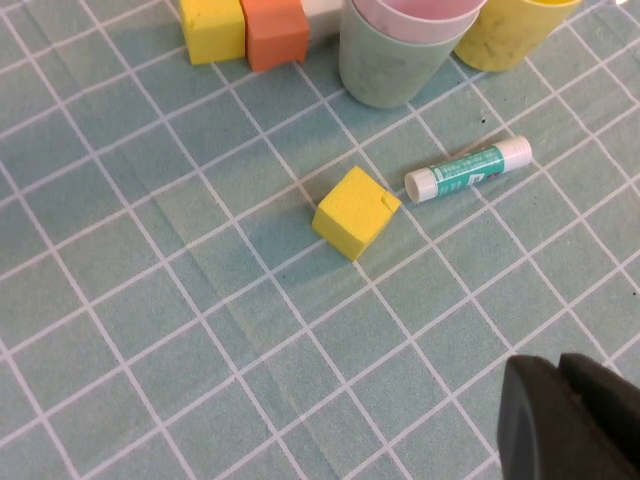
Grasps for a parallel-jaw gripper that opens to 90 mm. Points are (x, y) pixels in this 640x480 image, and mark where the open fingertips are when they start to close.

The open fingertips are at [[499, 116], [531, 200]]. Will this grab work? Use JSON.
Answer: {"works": true}

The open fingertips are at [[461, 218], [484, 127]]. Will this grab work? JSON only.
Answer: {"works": true}

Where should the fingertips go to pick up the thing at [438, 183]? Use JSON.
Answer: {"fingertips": [[458, 210], [472, 140]]}

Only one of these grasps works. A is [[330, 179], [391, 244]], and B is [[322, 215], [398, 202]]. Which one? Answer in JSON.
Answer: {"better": "A", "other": "finger_hits_object"}

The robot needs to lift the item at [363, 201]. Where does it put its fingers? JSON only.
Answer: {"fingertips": [[315, 190], [386, 252]]}

